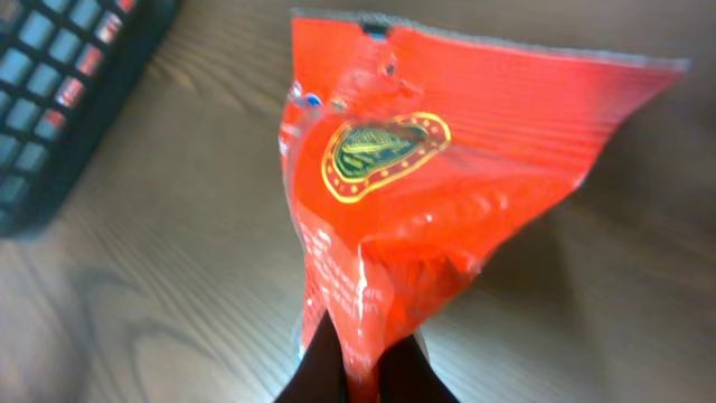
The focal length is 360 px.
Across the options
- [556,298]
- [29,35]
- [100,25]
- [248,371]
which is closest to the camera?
[556,298]

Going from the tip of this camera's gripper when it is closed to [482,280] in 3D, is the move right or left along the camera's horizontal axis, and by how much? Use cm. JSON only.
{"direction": "right", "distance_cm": 7.6}

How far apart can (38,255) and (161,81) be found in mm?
233

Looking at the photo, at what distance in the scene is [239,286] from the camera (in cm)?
27.9

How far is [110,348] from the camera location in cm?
31.7

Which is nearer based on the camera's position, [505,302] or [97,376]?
[505,302]

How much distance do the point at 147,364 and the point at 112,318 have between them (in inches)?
2.44

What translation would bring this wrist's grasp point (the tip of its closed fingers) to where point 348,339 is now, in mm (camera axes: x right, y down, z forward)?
(-1, -7, -22)

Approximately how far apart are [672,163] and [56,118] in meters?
0.486

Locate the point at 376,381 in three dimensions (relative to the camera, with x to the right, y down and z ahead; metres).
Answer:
(0.004, 0.034, 0.069)

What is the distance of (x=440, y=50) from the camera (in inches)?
10.20

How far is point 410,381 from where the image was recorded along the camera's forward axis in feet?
0.189

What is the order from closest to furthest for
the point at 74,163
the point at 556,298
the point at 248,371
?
the point at 556,298 → the point at 248,371 → the point at 74,163

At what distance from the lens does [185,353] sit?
11.18 inches

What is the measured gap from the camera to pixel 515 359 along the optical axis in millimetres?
197

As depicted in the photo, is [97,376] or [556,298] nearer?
[556,298]

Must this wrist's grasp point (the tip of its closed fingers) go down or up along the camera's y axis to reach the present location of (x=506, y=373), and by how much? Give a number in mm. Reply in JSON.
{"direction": "down", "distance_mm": 60}

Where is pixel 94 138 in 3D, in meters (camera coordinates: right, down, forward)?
(-0.282, -0.067, 0.390)

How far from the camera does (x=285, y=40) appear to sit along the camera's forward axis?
0.323 m

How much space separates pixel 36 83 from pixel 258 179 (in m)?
0.223

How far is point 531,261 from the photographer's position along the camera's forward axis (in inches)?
8.08

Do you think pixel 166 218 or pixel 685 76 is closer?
pixel 685 76

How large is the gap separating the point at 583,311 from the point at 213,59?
1.198ft

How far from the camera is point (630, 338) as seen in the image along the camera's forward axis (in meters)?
0.180

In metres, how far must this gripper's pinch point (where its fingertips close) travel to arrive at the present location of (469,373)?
0.142

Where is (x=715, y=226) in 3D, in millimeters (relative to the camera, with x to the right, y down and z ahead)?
(178, 13, 178)

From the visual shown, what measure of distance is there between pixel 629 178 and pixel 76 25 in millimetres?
442
